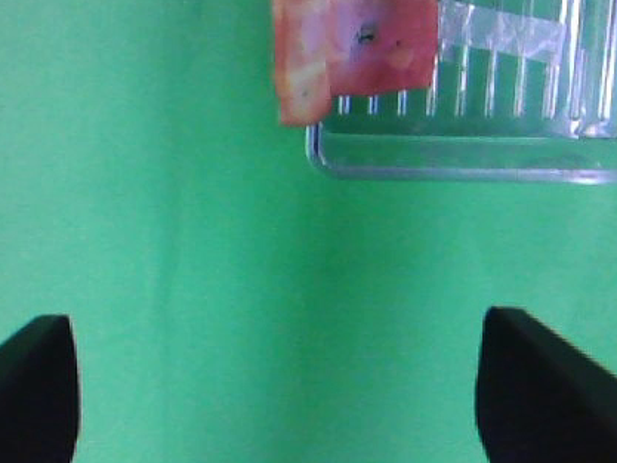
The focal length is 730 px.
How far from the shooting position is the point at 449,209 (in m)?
0.29

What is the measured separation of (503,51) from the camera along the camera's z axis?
0.27m

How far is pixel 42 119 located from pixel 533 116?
0.605 ft

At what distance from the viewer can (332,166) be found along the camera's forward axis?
0.23 metres

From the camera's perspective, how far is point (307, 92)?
0.19 metres

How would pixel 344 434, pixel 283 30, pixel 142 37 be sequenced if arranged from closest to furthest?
1. pixel 283 30
2. pixel 142 37
3. pixel 344 434

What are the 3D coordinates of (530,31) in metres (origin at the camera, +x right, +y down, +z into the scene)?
(0.083, -0.075, 0.272)

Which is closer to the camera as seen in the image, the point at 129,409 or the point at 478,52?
the point at 478,52

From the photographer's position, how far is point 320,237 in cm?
28.5

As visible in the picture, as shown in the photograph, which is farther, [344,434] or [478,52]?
[344,434]

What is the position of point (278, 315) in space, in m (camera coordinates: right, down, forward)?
(-0.012, 0.033, 0.291)

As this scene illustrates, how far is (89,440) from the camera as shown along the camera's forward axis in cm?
29.7

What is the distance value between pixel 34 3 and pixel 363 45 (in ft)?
0.39

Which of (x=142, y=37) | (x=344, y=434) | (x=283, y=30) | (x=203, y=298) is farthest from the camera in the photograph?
(x=344, y=434)

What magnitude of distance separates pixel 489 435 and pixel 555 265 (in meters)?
0.19

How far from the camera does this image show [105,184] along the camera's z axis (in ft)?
0.89

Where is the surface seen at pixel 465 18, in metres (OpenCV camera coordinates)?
(0.058, -0.079, 0.268)

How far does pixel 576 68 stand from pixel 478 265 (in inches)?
3.29

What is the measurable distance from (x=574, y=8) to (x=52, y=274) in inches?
8.69

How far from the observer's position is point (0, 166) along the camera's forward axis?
0.27 m

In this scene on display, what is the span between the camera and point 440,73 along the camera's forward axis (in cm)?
27.2

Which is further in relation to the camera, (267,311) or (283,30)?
(267,311)

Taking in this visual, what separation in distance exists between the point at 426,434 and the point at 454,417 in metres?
0.01
